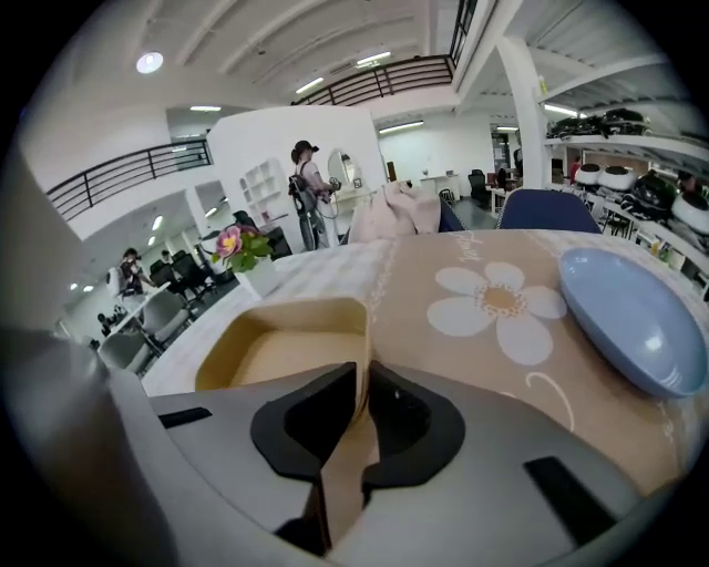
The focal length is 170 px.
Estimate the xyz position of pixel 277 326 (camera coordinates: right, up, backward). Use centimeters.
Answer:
(-7.7, -4.2, -14.4)

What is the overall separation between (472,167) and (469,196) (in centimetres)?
81.6

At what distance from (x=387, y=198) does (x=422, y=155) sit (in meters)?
4.897

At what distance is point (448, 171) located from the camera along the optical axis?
3762mm

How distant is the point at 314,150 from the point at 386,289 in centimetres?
203.1

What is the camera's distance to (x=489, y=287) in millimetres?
189

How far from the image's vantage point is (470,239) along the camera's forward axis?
0.316 m

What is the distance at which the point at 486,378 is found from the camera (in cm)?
10.5

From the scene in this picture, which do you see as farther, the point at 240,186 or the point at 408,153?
the point at 408,153

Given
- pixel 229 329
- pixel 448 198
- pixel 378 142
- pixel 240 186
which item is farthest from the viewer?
pixel 448 198

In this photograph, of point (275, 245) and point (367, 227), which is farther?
point (275, 245)

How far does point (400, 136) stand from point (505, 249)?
17.160 ft

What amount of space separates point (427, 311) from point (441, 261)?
125 millimetres

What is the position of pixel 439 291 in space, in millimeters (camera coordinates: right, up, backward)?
(105, -14, -209)

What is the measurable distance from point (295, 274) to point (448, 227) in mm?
431

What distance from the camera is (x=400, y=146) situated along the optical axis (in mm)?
3794

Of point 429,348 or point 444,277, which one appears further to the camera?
point 444,277

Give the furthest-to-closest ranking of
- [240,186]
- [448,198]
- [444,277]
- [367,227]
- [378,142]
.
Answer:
[448,198]
[240,186]
[378,142]
[367,227]
[444,277]

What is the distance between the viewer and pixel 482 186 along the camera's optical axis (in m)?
3.397

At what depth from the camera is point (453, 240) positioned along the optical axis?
33.0 centimetres

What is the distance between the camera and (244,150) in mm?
2450

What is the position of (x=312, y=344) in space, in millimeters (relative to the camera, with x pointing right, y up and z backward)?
(-40, -54, -134)

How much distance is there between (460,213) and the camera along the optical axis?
3.035m
